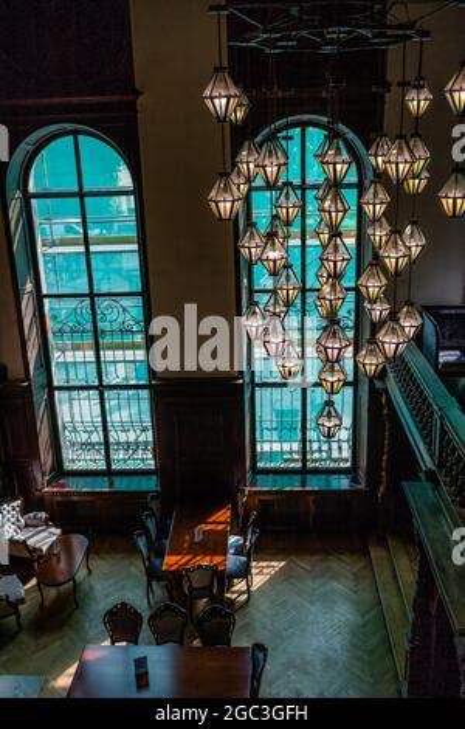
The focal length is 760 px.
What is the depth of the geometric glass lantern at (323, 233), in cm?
658.2
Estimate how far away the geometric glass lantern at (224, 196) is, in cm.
602.0
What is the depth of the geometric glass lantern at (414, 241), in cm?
636.7
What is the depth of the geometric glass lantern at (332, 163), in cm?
558.2
